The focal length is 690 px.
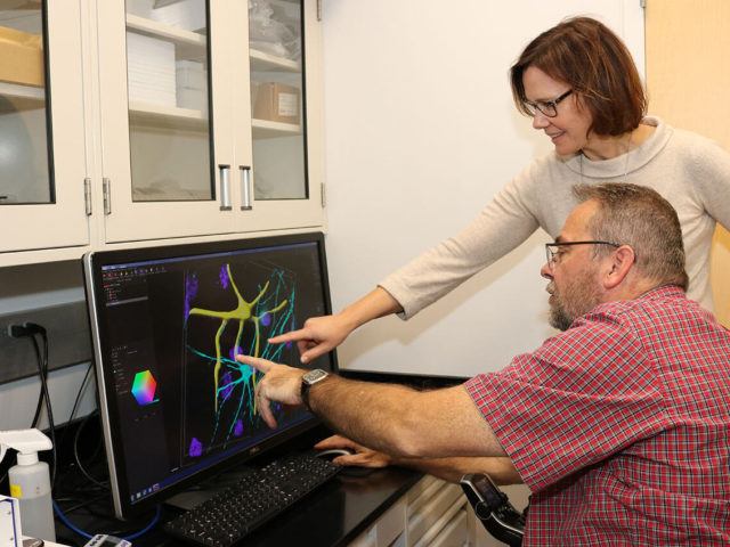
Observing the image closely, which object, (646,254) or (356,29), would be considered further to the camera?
(356,29)

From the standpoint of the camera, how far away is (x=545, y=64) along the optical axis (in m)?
1.45

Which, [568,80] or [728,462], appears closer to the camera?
[728,462]

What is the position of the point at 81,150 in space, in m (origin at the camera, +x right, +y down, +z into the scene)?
(-0.56, -0.24, 1.36)

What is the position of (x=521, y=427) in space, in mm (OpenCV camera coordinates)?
(231, 228, 1018)

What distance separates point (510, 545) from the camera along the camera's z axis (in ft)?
4.42

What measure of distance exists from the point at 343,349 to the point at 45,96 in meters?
1.29

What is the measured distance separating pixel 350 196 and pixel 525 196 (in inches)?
27.2

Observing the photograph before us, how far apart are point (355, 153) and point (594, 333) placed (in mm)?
1321

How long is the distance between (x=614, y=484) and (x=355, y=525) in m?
0.48

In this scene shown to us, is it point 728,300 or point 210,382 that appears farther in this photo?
point 728,300

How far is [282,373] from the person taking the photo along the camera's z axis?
129cm

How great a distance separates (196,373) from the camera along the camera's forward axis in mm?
1386

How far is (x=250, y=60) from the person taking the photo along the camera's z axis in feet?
6.13

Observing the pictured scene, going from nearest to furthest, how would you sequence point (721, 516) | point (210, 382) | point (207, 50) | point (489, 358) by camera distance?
point (721, 516) → point (210, 382) → point (207, 50) → point (489, 358)

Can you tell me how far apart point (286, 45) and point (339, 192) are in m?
0.48

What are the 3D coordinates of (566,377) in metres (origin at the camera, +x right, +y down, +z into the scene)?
(0.30, 0.15, 1.02)

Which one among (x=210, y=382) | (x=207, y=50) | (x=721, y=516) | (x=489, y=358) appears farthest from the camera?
(x=489, y=358)

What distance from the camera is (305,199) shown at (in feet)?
6.99

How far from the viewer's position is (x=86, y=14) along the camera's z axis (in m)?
1.36

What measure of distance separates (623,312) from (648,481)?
0.83ft

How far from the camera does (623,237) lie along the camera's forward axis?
1163 millimetres

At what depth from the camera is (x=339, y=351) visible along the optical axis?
2332mm
